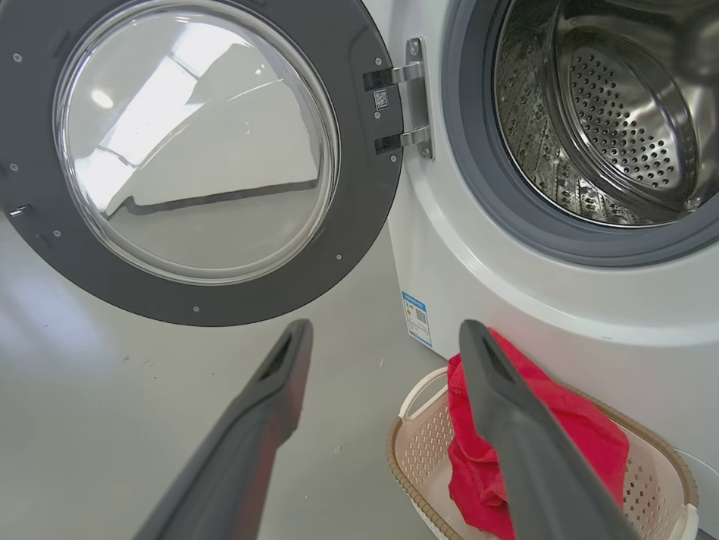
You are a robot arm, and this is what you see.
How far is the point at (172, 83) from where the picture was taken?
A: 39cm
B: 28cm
A
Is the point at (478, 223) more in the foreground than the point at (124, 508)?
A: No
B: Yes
B
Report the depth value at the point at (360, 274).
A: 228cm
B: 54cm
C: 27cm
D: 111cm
D
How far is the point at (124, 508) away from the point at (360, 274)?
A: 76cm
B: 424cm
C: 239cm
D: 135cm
A
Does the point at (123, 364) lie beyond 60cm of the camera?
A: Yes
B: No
A
